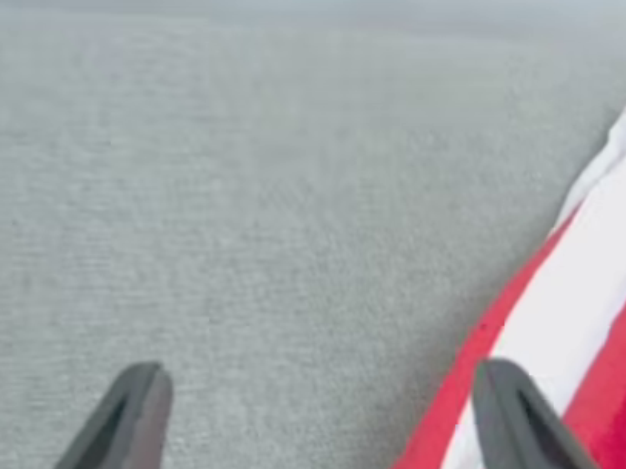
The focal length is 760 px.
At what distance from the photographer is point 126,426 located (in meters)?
0.09

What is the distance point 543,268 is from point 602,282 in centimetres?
2.5

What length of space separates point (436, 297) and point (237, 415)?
0.300 ft

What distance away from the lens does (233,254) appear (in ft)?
0.86

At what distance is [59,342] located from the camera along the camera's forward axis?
0.23m

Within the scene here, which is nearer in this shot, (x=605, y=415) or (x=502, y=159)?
(x=605, y=415)

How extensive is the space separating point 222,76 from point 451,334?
0.445ft

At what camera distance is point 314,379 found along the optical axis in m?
0.25

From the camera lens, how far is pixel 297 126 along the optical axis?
1.014ft

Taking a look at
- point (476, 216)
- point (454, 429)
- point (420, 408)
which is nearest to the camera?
point (454, 429)

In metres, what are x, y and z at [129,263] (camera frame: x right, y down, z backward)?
(-0.060, 0.010, -0.248)

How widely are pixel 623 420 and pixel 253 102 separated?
0.18 m

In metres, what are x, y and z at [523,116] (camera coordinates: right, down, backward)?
(0.099, -0.056, -0.365)

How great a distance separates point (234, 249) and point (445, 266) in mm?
84

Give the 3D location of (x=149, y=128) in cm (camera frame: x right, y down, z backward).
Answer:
(-6.0, -3.9, -28.1)

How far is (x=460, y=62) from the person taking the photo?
371 mm

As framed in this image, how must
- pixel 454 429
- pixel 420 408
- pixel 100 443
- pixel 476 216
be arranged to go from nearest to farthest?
1. pixel 100 443
2. pixel 454 429
3. pixel 420 408
4. pixel 476 216

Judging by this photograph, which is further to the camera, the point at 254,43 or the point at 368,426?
the point at 254,43

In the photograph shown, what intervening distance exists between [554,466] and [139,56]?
25.4 centimetres

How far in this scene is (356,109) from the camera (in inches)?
12.88

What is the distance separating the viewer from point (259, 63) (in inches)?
12.61

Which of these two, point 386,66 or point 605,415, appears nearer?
point 605,415

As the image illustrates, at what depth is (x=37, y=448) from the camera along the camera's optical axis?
0.689 ft
